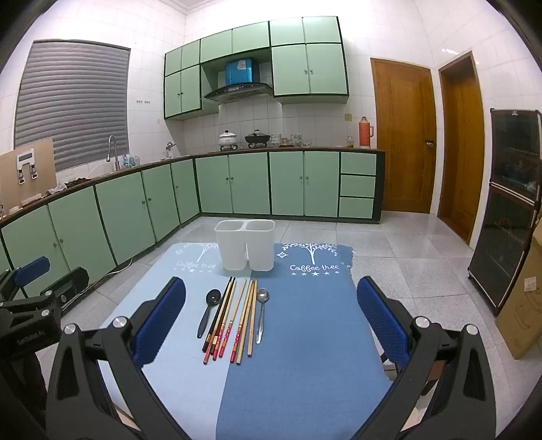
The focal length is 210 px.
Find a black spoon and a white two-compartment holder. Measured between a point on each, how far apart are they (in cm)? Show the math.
Black spoon: at (213, 297), depth ≈ 43.1 cm
White two-compartment holder: at (237, 237), depth ≈ 51.4 cm
Offset in the image plane ≈ 13.7 cm
Depth offset = 51.4 - 43.1 = 8.3 cm
Total distance = √(offset in the image plane² + depth offset²) = √(13.7² + 8.3²) = 16.0 cm
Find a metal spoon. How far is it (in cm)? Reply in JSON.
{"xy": [262, 297], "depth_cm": 43.8}
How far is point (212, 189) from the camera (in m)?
2.399
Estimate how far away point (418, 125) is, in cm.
191.7
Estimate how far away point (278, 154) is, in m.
2.045
